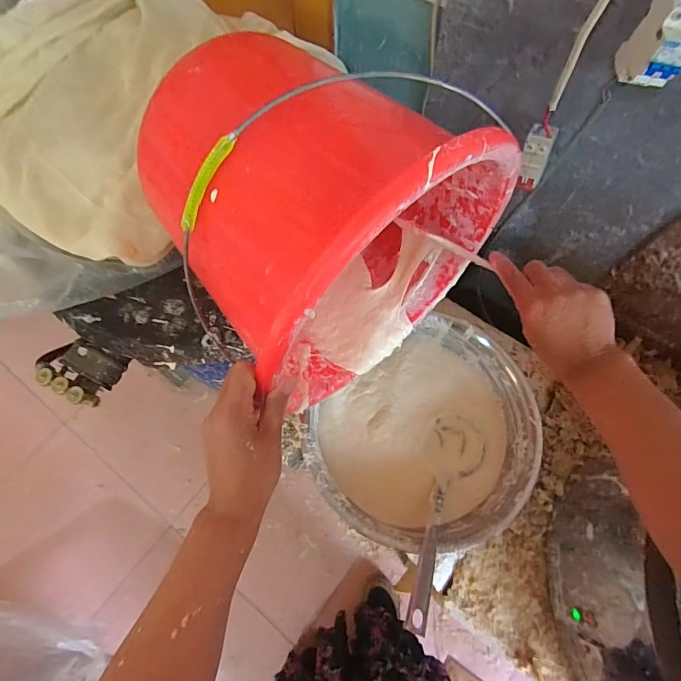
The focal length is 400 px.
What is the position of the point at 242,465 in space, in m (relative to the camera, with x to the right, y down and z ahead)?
(-0.081, 0.104, 0.334)

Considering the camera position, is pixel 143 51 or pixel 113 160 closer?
pixel 113 160

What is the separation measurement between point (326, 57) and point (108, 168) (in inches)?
16.92

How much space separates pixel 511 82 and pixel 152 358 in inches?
26.84

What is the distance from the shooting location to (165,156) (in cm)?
43.9

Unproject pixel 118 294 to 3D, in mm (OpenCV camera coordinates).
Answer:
(-341, -70, 616)

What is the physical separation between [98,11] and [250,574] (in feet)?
4.35

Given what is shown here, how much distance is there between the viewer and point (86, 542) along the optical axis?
1.19m

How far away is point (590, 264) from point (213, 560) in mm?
793

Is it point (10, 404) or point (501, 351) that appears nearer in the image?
point (501, 351)

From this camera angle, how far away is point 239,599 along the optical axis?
113.8 centimetres

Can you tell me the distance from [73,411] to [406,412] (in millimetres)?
1146

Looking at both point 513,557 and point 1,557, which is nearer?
point 513,557

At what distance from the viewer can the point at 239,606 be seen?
113.3cm

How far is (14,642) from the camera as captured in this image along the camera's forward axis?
833 millimetres

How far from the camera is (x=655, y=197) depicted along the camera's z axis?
0.60 m

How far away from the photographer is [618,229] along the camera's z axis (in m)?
0.68

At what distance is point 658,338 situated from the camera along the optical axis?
77.7cm

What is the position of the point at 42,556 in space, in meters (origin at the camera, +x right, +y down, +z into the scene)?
(-0.876, 0.635, 1.185)

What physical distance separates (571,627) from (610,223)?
2.090 feet

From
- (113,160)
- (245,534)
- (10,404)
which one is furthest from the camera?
(10,404)

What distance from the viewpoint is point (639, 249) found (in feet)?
2.21

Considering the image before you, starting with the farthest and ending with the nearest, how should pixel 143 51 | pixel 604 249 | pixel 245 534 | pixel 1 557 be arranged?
pixel 1 557 → pixel 604 249 → pixel 143 51 → pixel 245 534
